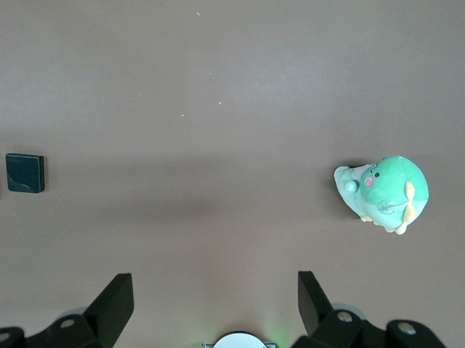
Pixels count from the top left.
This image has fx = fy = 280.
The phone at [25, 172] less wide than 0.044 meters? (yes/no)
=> no
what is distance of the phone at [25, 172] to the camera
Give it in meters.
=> about 0.610 meters
